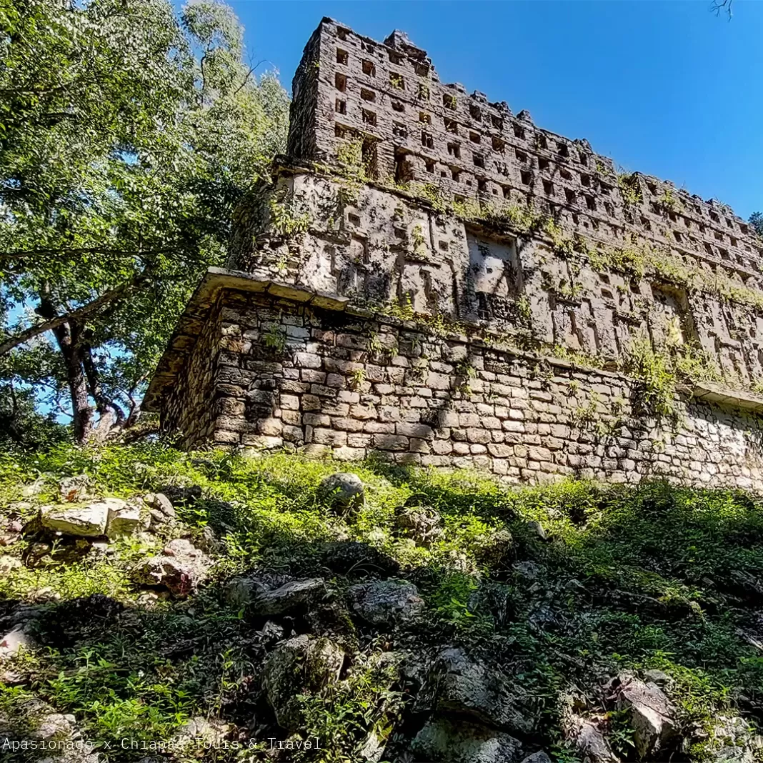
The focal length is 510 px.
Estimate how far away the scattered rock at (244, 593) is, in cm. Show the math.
Opposite edges: (224, 588), (269, 588)
True size: about 28.0 cm
Apparent size = 269 - 224 = 45 px
Depth = focal length * true size / apparent size = 510 * 28.0 / 45 = 317.3 cm
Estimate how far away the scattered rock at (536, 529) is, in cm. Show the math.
Opposite edges: (526, 521), (549, 538)
True size: about 28.3 cm
Apparent size = sqrt((549 - 526)^2 + (538 - 521)^2) = 29 px
Depth = focal length * true size / apparent size = 510 * 28.3 / 29 = 497.7 cm
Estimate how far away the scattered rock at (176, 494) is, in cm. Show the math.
Opposite edges: (156, 492), (202, 492)
True size: about 38.5 cm
Apparent size = 202 - 156 = 46 px
Depth = focal length * true size / apparent size = 510 * 38.5 / 46 = 426.8 cm
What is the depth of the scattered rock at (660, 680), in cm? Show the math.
Opposite edges: (645, 671), (672, 686)
True size: about 16.6 cm
Apparent size = sqrt((672 - 645)^2 + (686 - 671)^2) = 31 px
Depth = focal length * true size / apparent size = 510 * 16.6 / 31 = 273.1 cm
